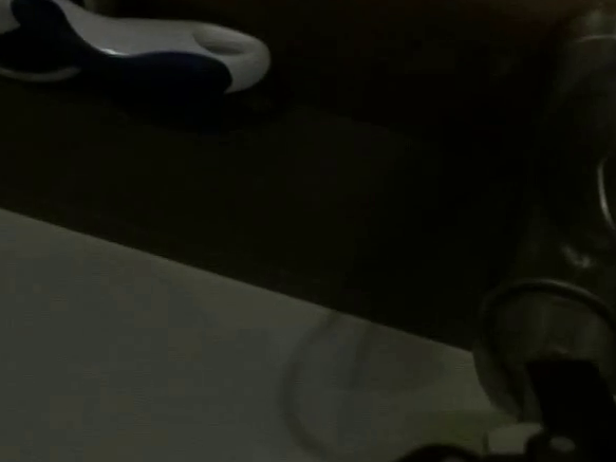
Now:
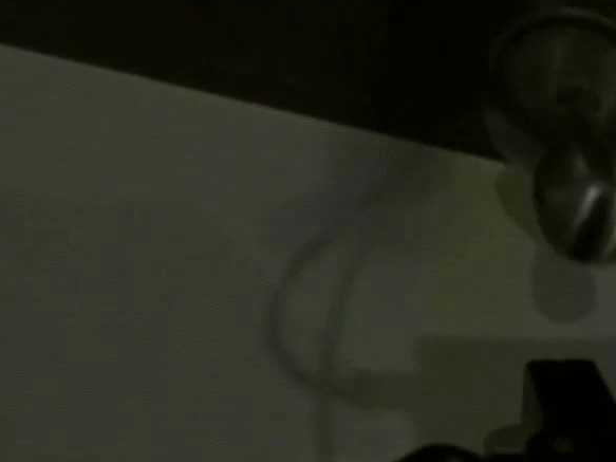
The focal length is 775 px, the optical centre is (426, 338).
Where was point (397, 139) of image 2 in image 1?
[391, 328]
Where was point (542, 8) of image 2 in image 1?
[530, 271]
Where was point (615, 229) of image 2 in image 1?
out of view
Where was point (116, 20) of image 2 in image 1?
[135, 199]
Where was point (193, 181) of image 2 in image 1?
[194, 359]
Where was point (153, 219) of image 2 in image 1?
[152, 395]
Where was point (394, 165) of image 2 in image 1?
[386, 353]
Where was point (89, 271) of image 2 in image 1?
[84, 445]
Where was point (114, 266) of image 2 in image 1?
[109, 442]
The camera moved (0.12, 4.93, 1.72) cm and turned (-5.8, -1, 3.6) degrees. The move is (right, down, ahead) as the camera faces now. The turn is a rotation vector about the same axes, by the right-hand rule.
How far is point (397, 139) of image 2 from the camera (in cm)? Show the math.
Same point in image 1: (391, 328)
Lens distortion: small
Without the rotation = (391, 328) rotated by (5.8, 1, -3.6) degrees = (401, 251)
Disparity in y = 251 − 139 = 112 px
Pixels from centre = 251 − 338 = -87 px
Depth = (focal length × move down − pixels from centre × move ahead) ÷ disparity = (775 × 4.93 − (-87) × 1.72) ÷ 112 = (3820.75 − (-149.64)) ÷ 112 = 3970.39 ÷ 112 = 35.4 cm
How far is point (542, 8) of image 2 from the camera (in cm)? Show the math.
Same point in image 1: (530, 271)
Lens distortion: small
Without the rotation = (530, 271) rotated by (5.8, 1, -3.6) degrees = (538, 184)
Disparity in y = 184 − 8 = 176 px
Pixels from centre = 184 − 338 = -154 px
Depth = (focal length × move down − pixels from centre × move ahead) ÷ disparity = (775 × 4.93 − (-154) × 1.72) ÷ 176 = (3820.75 − (-264.88)) ÷ 176 = 4085.63 ÷ 176 = 23.2 cm
